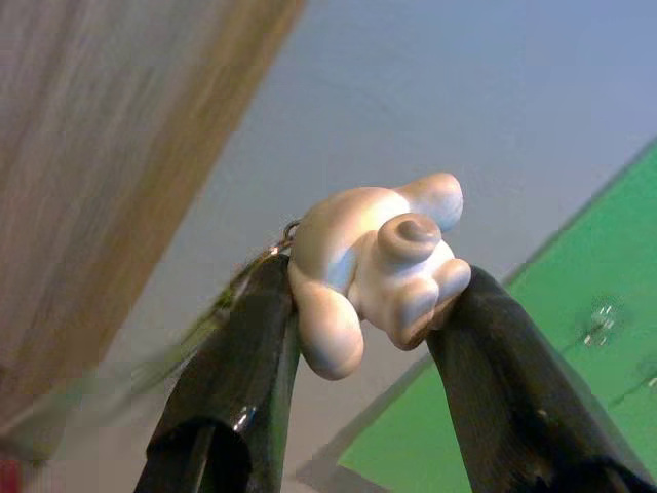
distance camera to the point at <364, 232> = 85 millimeters
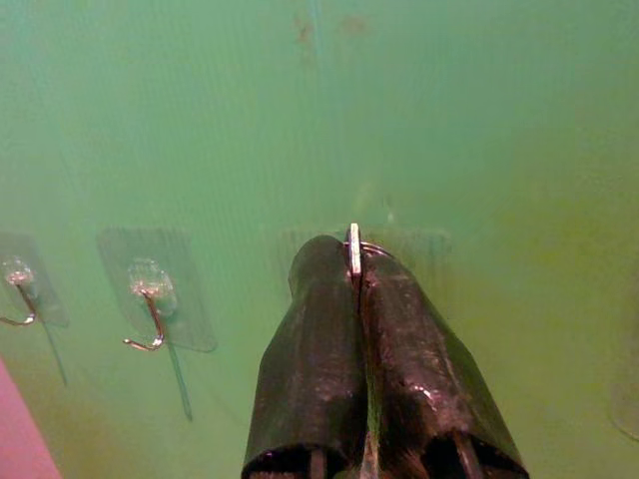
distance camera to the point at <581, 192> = 84 millimeters
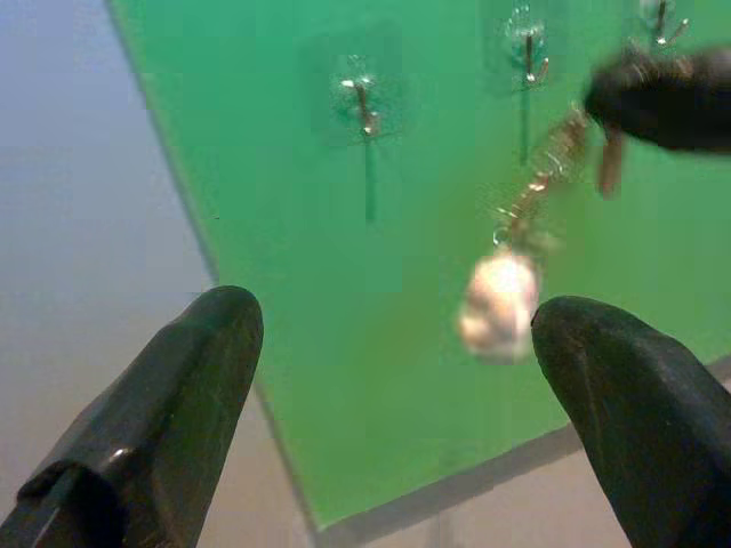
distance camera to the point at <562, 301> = 94 millimeters
